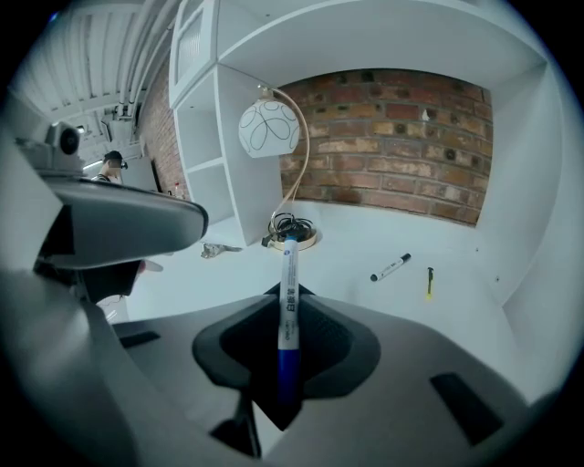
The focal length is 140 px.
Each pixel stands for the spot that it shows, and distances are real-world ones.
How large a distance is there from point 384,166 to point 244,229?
49.0 cm

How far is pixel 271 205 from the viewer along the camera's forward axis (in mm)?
482

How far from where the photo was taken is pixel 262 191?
428 mm

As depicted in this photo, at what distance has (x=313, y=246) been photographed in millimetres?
385

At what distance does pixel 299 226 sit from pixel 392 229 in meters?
0.296

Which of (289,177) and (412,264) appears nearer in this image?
(412,264)

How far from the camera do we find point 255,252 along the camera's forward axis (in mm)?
385

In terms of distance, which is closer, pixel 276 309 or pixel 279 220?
pixel 276 309

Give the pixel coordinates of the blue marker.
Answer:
[288,260]

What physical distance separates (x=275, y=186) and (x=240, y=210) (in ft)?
0.573

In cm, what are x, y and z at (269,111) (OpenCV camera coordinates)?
(-3.8, -21.4, 20.8)

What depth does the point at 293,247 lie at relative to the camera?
0.120 m

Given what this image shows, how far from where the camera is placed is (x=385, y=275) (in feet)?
0.843

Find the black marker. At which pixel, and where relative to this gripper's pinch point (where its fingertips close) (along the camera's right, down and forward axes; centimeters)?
(391, 265), offset (23.7, 3.3, 15.7)

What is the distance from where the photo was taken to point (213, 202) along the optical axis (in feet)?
1.795

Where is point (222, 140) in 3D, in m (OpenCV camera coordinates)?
(-0.161, -0.208, 0.274)

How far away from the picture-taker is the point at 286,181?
59.2 centimetres

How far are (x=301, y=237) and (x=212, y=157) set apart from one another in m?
0.496

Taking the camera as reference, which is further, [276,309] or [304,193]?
[304,193]
